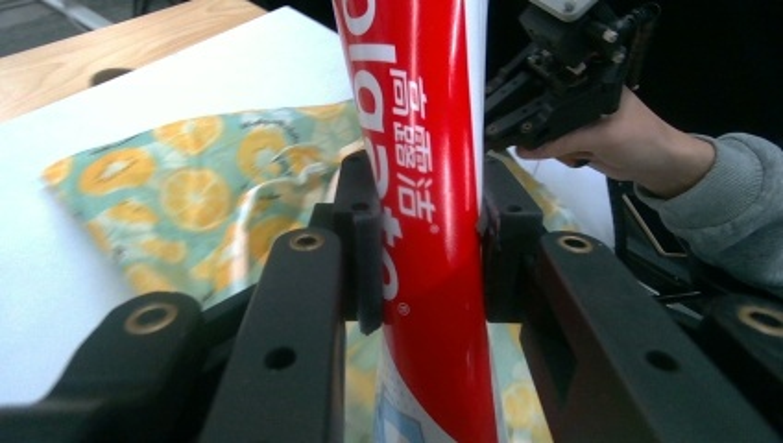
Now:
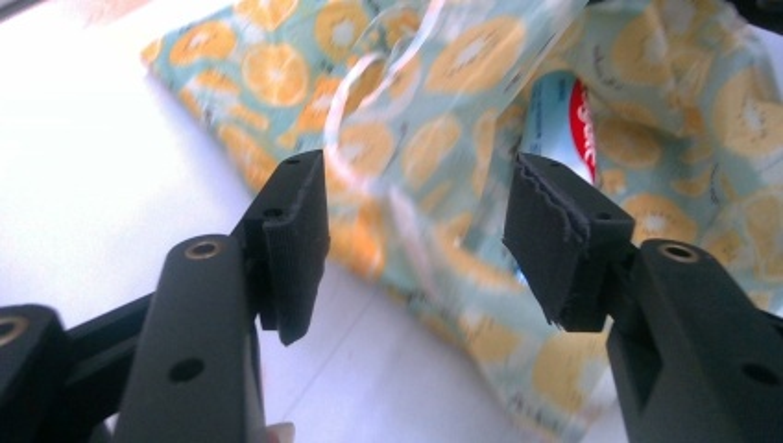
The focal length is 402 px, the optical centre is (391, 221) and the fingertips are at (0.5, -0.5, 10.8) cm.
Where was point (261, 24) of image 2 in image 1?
[183, 151]
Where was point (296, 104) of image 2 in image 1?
[215, 228]
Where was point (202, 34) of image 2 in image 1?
[119, 161]
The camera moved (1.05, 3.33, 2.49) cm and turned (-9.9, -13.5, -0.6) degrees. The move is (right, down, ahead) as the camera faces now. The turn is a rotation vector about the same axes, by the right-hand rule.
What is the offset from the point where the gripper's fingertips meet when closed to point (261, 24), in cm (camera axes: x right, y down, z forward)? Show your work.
In image 1: (183, 151)
Lens distortion: small
Without the rotation = (183, 151) rotated by (9.9, 13.5, 0.6) degrees = (287, 84)
Disparity in y = 84 - 24 = 60 px
Pixels from centre = 84 - 221 = -137 px
Depth = (focal length * move down - pixels from centre * move ahead) / disparity = (402 * 3.33 - (-137) * 2.49) / 60 = (1338.66 - (-341.13)) / 60 = 1679.79 / 60 = 28.0 cm
Right of the camera: about -9.2 cm
Down from the camera: about -13.8 cm
Offset = (right, down, depth) - fingertips = (-9.2, -13.8, 28.0) - (0.5, -0.5, 10.8) = (-9.7, -13.3, 17.2) cm
Between the fingers? no
